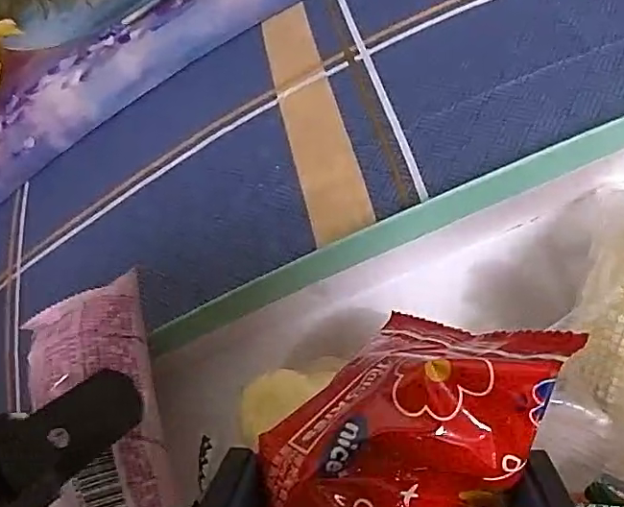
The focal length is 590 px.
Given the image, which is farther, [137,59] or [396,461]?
[137,59]

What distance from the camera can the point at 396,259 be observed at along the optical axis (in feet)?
0.629

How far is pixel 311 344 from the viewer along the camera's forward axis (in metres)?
0.204

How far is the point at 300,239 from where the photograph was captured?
8.98 inches

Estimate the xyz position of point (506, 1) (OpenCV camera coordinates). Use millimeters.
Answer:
(81, -111, 230)

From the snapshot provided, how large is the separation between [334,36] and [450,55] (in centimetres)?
6.3

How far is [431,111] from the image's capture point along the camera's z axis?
0.734 ft

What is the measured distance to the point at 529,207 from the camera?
0.180m

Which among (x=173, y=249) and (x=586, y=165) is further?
(x=173, y=249)

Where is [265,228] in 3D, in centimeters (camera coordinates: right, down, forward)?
(-1.9, -1.0, 23.9)

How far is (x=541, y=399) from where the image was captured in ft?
0.300

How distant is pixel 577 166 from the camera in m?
0.168

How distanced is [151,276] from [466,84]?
0.519 feet

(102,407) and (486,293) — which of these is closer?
(102,407)

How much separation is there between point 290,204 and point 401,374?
147mm

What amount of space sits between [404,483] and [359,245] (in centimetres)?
10.3

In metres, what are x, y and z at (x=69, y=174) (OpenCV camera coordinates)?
(-0.145, -0.049, 0.331)

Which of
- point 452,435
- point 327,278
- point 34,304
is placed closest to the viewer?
point 452,435

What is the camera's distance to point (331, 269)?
0.630 ft

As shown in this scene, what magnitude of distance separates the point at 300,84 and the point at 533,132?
112 mm

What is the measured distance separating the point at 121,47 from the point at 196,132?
7.2 cm

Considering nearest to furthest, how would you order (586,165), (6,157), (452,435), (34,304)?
(452,435) → (586,165) → (34,304) → (6,157)

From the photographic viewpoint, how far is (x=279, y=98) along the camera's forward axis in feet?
0.877
